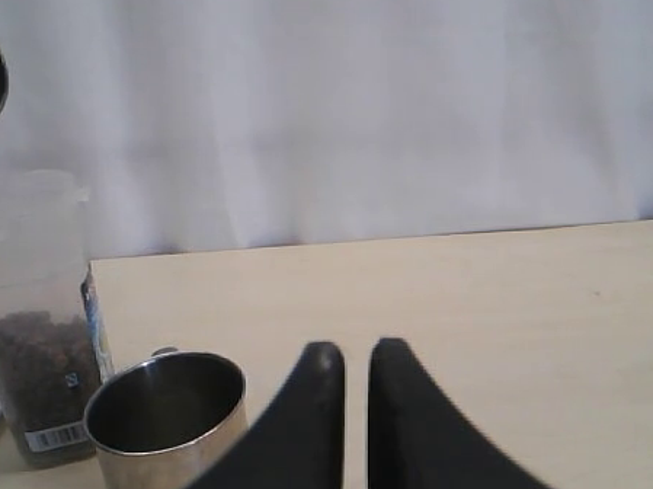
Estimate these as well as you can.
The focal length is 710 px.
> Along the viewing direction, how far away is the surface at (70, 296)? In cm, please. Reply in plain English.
The surface at (70, 296) appears at a camera distance of 42.6 cm.
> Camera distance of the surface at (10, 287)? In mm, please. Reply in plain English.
The surface at (10, 287) sits 405 mm from the camera.
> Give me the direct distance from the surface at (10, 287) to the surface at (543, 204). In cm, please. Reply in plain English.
The surface at (10, 287) and the surface at (543, 204) are 50.0 cm apart.
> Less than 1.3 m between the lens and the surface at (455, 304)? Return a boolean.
True
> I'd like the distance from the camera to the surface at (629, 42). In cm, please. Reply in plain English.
The camera sees the surface at (629, 42) at a depth of 62.9 cm.
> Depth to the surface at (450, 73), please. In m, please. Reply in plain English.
From where the picture was taken, the surface at (450, 73) is about 0.644 m away.
